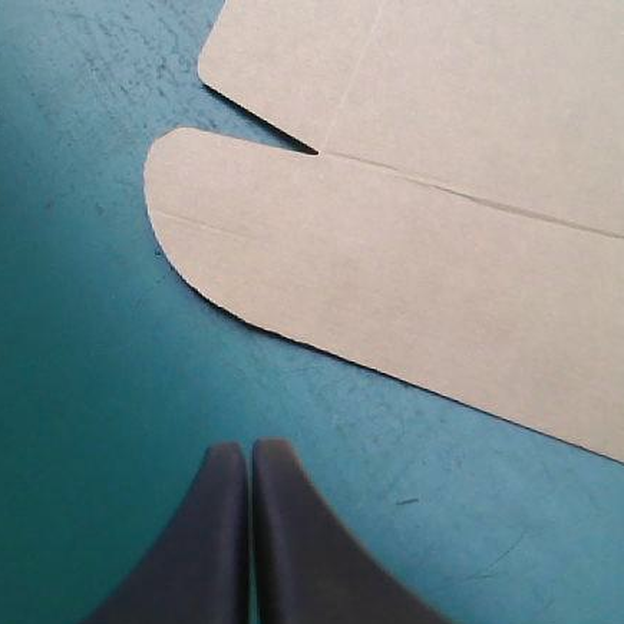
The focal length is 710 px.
Would moving the gripper 20 inches in its pointing direction leave it still before the smooth teal-green cover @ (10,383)?

nope

Can you tell me the distance from the gripper's fingers to the brown cut-cardboard box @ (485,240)? Give it in inches.

It measures 10.2 inches.

Must the end effector translate rightward to align with the smooth teal-green cover?

nope

